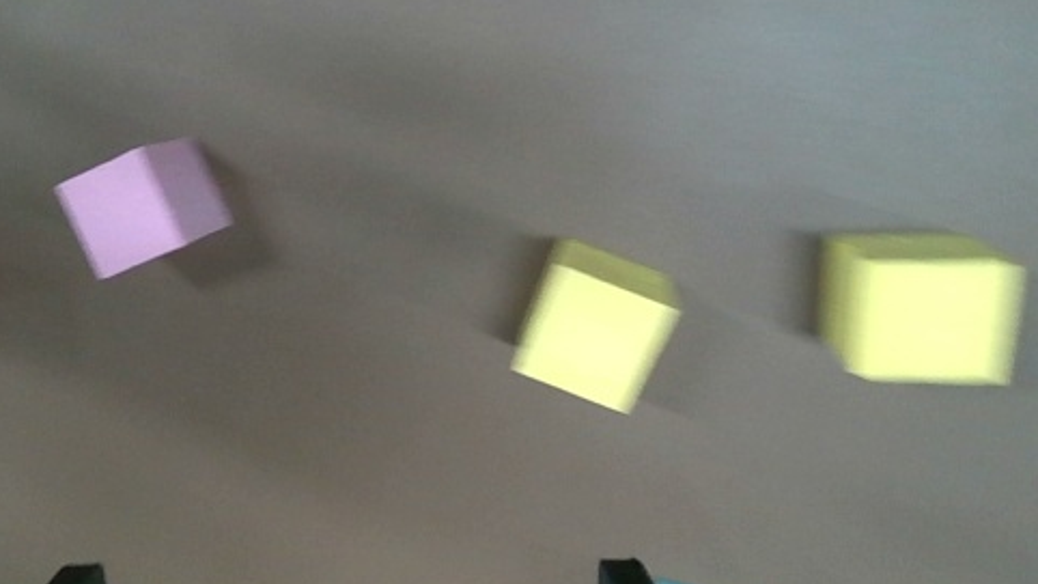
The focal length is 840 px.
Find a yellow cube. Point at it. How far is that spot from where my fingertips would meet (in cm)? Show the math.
Where the fingertips would meet: pixel (355, 572), depth ≈ 16.4 cm
Yellow cube: pixel (604, 313), depth ≈ 41.9 cm
Ahead = object depth − fingertip depth = 41.9 − 16.4 = 25.5 cm
Right of the fingertips ≈ 10.8 cm
Down from the fingertips ≈ -3.7 cm
Straight-line distance = √(ahead² + right² + down²) = √(25.5² + 10.8² + (-3.7)²) = 27.9 cm
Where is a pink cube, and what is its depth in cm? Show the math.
Pixel: (149, 201)
Edges: (78, 235), (210, 173)
Span in pixels = √((210 − 78)² + (235 − 173)²) = 146 px
True span ≈ 8.4 cm
Distance from the camera = focal length × true span ÷ span in pixels = 840 × 8.4 ÷ 146 = 48.3 cm
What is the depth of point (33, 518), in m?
0.624
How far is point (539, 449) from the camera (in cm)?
51.1
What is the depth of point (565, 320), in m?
0.425
